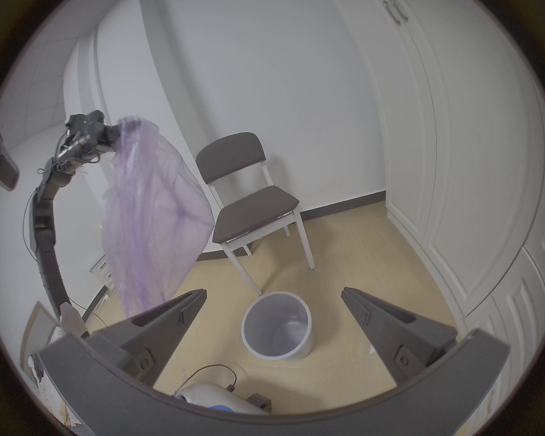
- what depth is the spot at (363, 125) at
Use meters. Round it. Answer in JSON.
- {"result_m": 0.77}
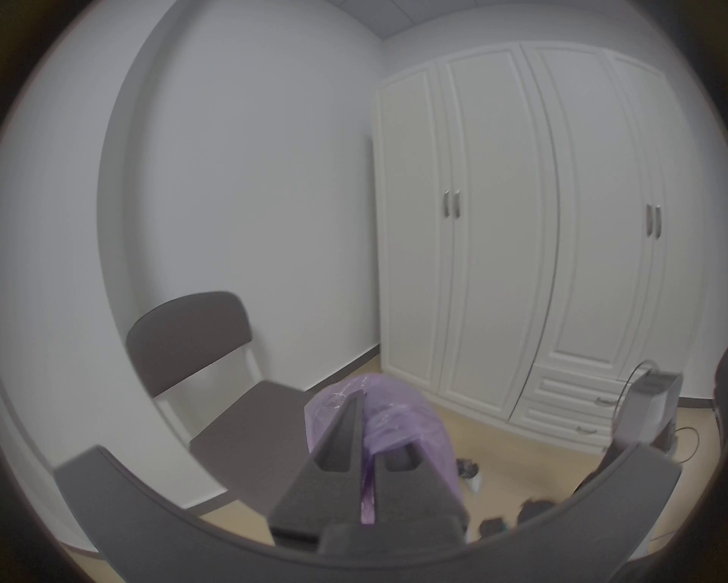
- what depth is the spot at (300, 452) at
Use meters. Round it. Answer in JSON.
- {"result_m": 0.39}
